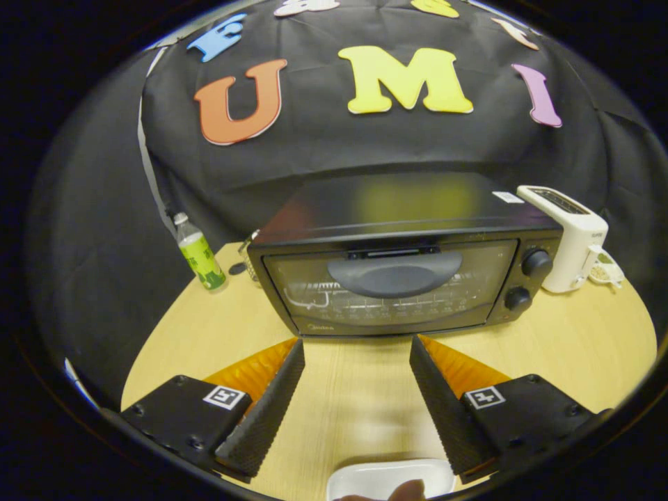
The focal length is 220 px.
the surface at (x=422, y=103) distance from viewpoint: 45.7 cm
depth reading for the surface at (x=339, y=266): 18.0 cm
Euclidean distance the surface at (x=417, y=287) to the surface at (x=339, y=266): 6.4 cm
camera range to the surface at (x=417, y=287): 16.0 cm
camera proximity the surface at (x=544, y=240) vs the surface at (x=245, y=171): The surface at (x=544, y=240)
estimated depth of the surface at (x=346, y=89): 46.8 cm
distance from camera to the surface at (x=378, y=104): 48.2 cm
